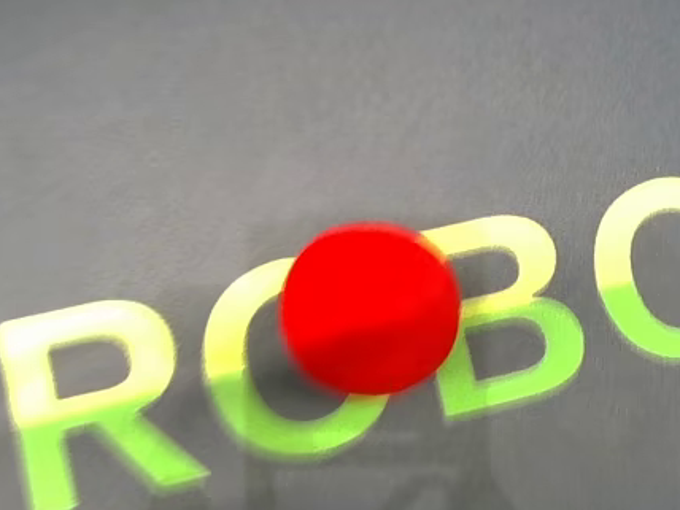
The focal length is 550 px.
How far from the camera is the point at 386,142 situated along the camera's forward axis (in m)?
0.134

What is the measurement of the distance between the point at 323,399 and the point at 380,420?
0.014 m

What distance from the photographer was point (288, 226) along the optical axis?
130 millimetres

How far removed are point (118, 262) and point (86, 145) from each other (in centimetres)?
2.8

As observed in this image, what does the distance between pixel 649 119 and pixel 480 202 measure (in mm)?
48

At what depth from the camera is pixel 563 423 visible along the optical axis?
0.123m

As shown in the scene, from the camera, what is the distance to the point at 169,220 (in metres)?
0.130

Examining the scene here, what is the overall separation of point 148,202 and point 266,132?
0.031 metres

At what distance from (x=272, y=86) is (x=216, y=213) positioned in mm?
33

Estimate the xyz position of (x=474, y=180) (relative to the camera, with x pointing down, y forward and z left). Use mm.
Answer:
(-18, 132, -32)

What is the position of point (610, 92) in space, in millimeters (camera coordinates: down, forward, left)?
(-40, 136, -67)

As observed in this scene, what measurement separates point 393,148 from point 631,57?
0.065 m

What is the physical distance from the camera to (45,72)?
0.444ft

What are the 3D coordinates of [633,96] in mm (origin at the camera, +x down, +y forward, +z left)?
(-40, 136, -73)

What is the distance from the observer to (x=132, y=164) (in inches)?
5.21

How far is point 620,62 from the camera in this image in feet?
0.451

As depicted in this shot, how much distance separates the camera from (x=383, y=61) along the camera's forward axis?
137 mm

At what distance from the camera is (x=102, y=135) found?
133 millimetres
